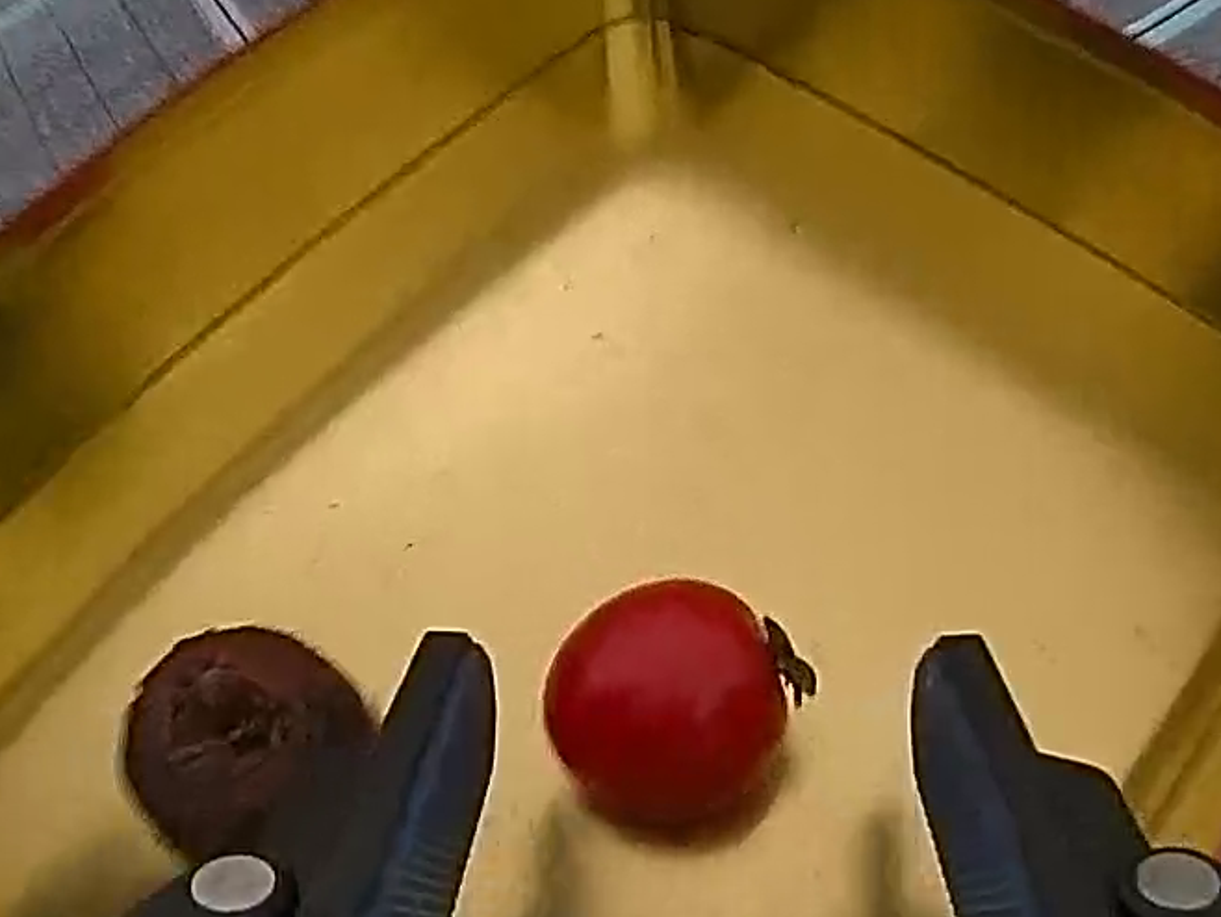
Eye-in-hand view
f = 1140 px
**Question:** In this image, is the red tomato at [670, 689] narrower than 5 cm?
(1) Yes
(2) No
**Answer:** 1

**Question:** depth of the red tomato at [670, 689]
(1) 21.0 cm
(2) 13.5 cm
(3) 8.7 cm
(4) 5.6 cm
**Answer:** 2

